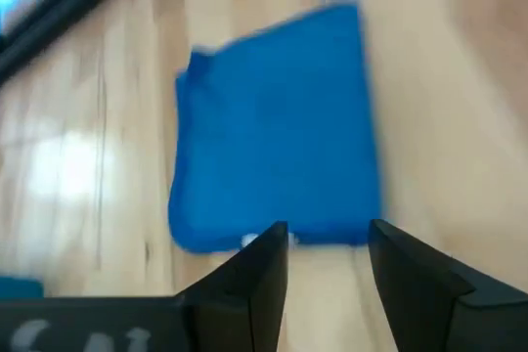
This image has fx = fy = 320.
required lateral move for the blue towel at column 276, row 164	left
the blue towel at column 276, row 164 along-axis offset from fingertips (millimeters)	87
